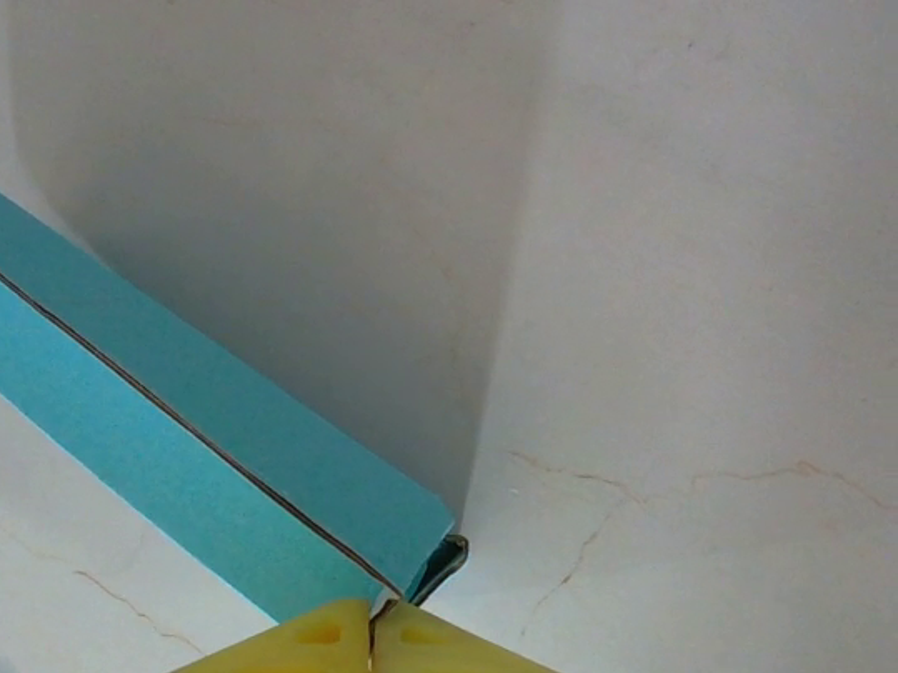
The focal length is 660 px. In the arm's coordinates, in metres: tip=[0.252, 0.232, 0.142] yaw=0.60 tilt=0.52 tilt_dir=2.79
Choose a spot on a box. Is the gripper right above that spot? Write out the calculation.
Box: at (270, 495)
Spot straight below the gripper: (492, 483)
Error right in the image ≈ -0.016 m
Error up in the image ≈ 0.019 m
Image right, in the arm's axes = (cos(yaw), sin(yaw)) = (cos(0.60), sin(0.60)) = (0.825, 0.565)
Image up, in the arm's axes = (-sin(yaw), cos(yaw)) = (-0.565, 0.825)
Move = error right * image right + error up * image up = -0.016 * (0.825, 0.565) + 0.019 * (-0.565, 0.825) = (-0.024, 0.007) m
Goal = tip + move = (0.252, 0.232) + (-0.024, 0.007) = (0.228, 0.239) m
Length of the move = sqrt((-0.024)^2 + 0.007^2) = 0.025 m
Lined up (within 0.02 m)? 0.025 >= 0.02, so no
